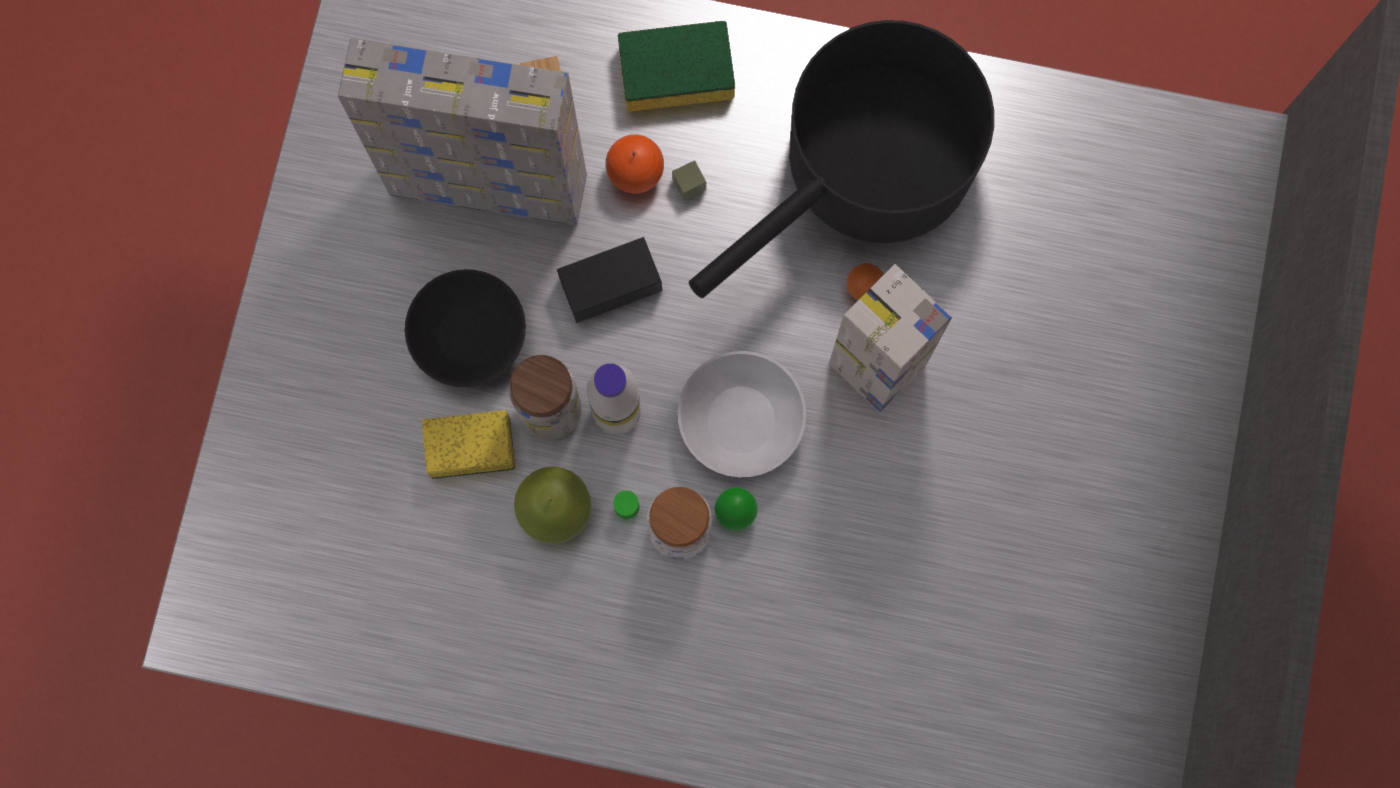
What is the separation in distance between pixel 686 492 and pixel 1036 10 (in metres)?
1.219

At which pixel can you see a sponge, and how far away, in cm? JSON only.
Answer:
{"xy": [468, 444], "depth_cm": 189.6}

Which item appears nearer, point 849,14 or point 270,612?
point 270,612

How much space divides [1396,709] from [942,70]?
1.161m

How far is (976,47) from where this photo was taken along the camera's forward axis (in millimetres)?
2723

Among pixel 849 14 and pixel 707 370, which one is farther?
pixel 849 14

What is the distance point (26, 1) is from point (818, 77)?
4.446ft

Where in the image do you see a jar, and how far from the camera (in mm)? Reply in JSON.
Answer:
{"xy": [679, 523], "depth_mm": 1818}

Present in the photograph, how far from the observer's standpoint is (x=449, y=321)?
1952 millimetres

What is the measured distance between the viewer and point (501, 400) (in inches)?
76.36

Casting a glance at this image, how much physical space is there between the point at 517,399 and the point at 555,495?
106mm

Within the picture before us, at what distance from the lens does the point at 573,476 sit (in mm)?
1871

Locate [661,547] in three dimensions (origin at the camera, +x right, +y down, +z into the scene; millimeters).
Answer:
(-37, 148, 1849)

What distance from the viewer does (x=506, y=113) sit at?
1.693 meters

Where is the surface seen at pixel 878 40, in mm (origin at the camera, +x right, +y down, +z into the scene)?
(181, -358, 1940)

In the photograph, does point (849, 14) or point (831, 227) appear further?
point (849, 14)

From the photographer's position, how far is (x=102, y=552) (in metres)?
2.579

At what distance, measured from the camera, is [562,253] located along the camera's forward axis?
197.1 cm

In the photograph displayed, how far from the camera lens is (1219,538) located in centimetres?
191.2
